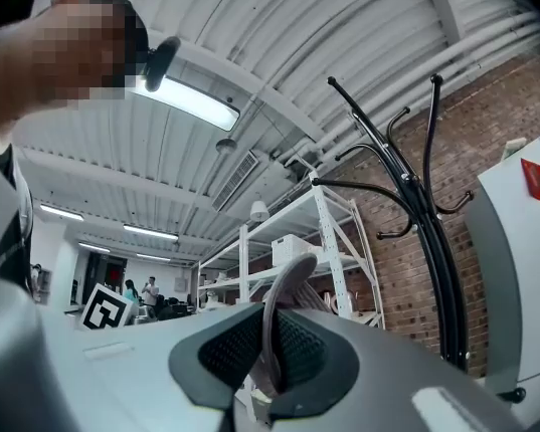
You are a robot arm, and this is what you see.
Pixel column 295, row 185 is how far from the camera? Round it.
The depth is 192 cm.
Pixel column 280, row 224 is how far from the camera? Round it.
The depth is 129 cm.
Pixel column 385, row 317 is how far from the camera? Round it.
The depth is 83 cm.
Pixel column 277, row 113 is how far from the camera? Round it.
The depth is 140 cm.
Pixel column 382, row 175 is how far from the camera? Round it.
The depth is 117 cm.
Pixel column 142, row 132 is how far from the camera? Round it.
The depth is 133 cm.
